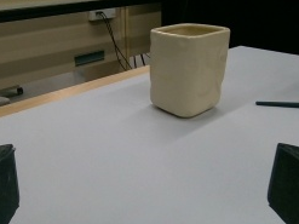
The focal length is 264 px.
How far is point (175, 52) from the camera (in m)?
0.31
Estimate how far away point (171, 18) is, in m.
1.49
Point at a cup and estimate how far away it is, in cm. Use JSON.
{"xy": [189, 68], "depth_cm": 31.5}
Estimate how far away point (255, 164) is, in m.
0.27
